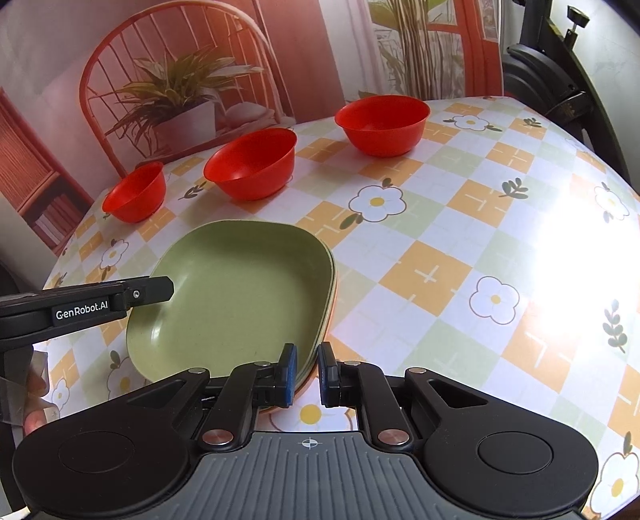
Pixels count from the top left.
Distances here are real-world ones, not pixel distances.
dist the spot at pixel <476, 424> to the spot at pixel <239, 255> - 195 mm
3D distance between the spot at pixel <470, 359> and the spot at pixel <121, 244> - 452 mm
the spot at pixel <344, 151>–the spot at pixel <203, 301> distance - 272 mm
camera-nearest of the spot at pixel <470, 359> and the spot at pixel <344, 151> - the spot at pixel <470, 359>
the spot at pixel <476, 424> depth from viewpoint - 55 mm
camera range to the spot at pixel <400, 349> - 199 mm
